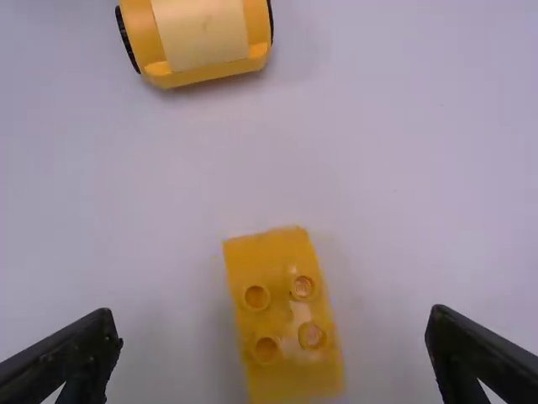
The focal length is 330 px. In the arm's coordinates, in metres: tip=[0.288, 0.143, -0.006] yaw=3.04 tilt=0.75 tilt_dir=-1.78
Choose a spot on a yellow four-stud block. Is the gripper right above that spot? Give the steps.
Yellow four-stud block: pixel (281, 252)
Where the gripper would land: (269, 325)
Offset right in the image ~ 0.004 m
Offset up in the image ~ 0.023 m
Image right, in the arm's axes = (cos(yaw), sin(yaw)) = (cos(3.04), sin(3.04)) = (-0.995, 0.101)
Image up, in the arm's axes = (-sin(yaw), cos(yaw)) = (-0.101, -0.995)
Move = offset right * image right + offset up * image up = 0.004 * (-0.995, 0.101) + 0.023 * (-0.101, -0.995) = (-0.006, -0.022) m
New position = tip + move = (0.288, 0.143) + (-0.006, -0.022) = (0.282, 0.121) m
Distance to move = sqrt((-0.006)**2 + (-0.022)**2) = 0.023 m
Lined up (within 0.02 m)? 0.023 >= 0.02, so no
